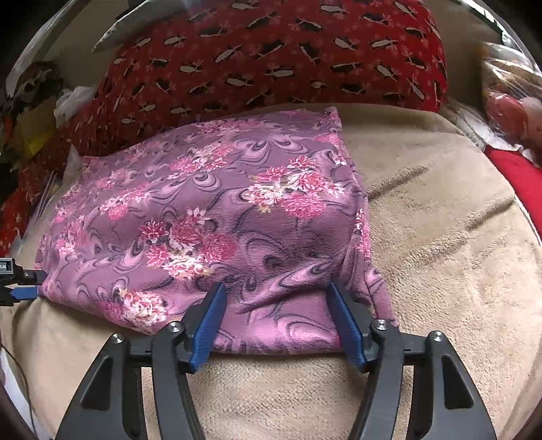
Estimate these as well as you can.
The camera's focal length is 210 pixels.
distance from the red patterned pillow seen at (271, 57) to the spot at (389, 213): 0.33 m
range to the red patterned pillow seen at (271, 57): 0.26 m
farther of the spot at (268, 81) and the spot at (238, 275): the spot at (268, 81)
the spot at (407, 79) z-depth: 0.24 m
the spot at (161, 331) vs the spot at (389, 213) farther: the spot at (389, 213)
